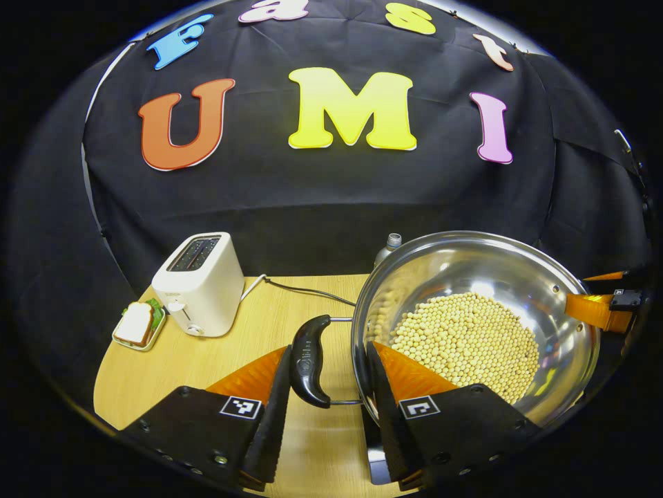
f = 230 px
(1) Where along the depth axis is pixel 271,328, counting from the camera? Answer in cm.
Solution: 40.0
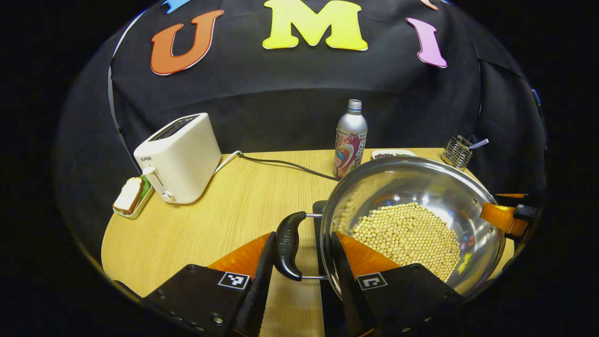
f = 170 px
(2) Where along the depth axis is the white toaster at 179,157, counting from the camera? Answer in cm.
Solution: 25.4
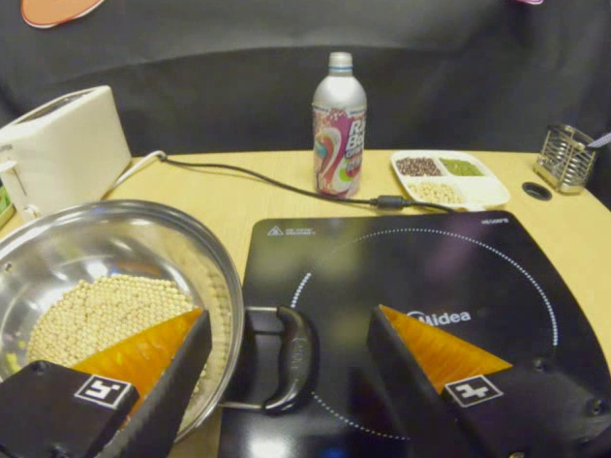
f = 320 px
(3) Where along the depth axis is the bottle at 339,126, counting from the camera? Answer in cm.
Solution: 34.0
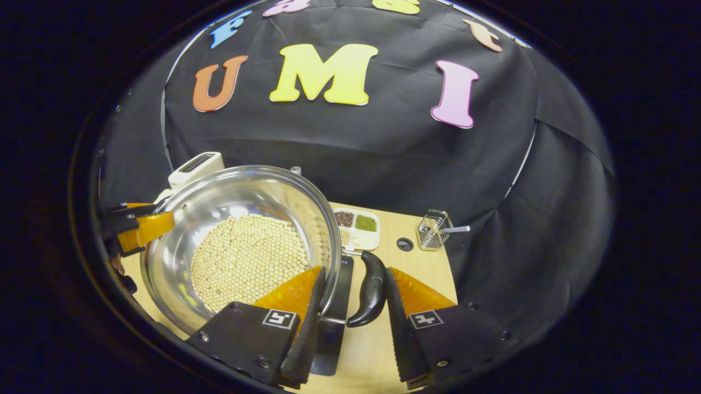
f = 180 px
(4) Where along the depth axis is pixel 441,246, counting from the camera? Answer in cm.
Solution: 45.8
